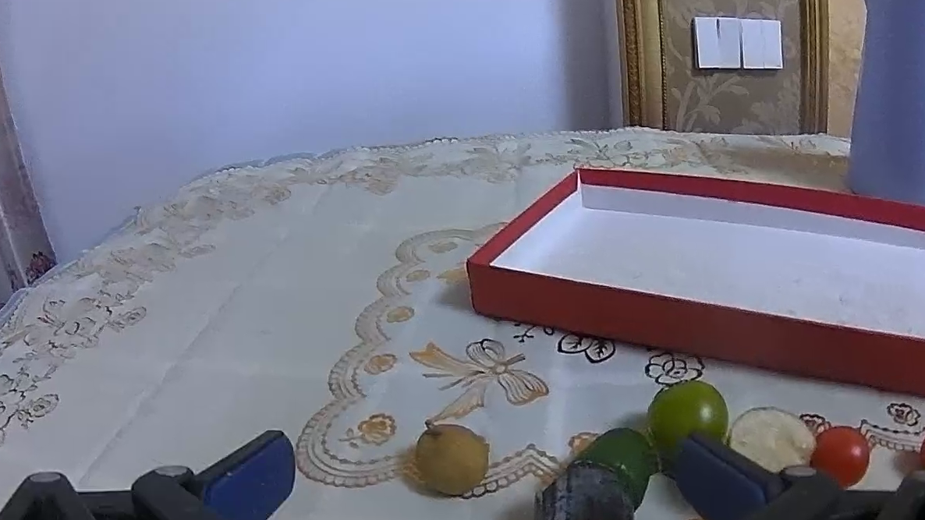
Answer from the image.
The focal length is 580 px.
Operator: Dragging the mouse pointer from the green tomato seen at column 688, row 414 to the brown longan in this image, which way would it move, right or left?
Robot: left
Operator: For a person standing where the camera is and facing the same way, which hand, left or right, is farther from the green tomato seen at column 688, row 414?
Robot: left
